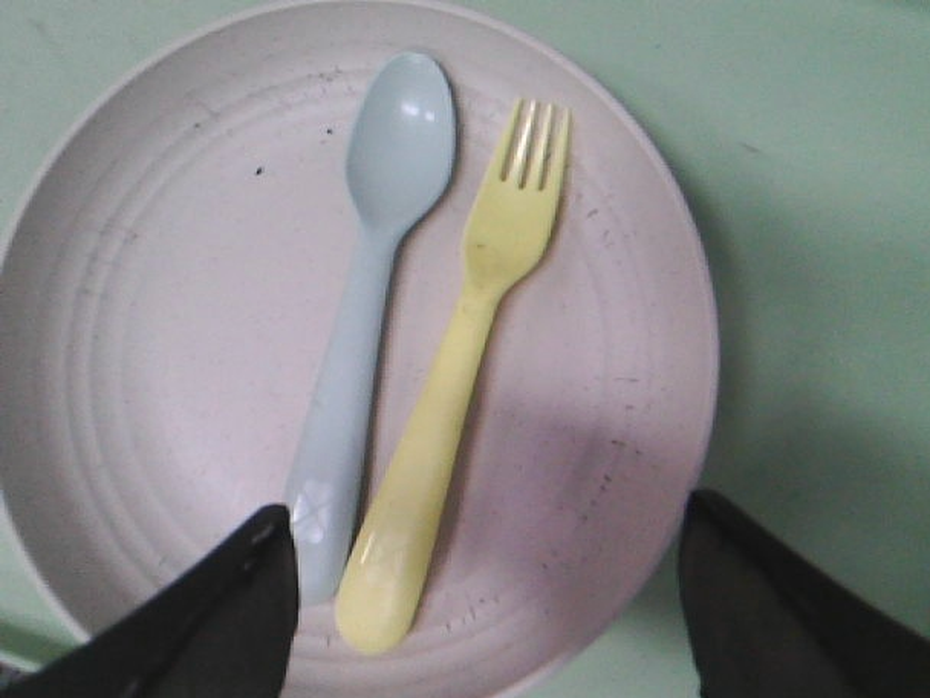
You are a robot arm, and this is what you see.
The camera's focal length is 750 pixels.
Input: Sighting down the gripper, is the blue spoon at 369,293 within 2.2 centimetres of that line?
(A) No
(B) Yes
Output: (A)
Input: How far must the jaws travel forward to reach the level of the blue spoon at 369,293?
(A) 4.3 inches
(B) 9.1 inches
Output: (A)
